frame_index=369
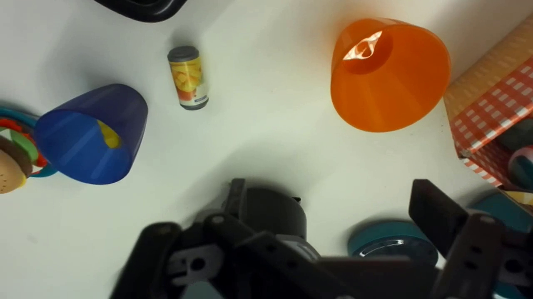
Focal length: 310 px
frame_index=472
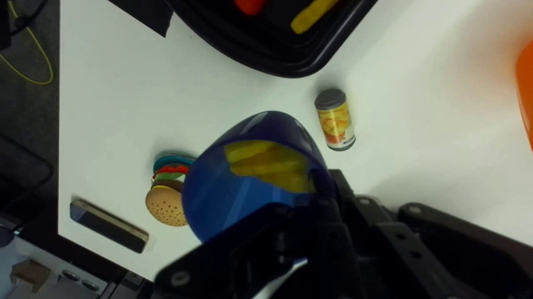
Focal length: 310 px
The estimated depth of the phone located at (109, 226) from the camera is 54.1 cm.
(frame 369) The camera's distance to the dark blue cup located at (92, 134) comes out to 29.4 cm.
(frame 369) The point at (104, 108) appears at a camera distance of 24.7 cm.
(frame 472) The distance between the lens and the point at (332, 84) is 27.0 cm.
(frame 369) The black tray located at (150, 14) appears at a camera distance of 23.4 cm.
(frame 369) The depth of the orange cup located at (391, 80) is 25.5 cm.
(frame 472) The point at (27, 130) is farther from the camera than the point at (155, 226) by 125.4 cm.
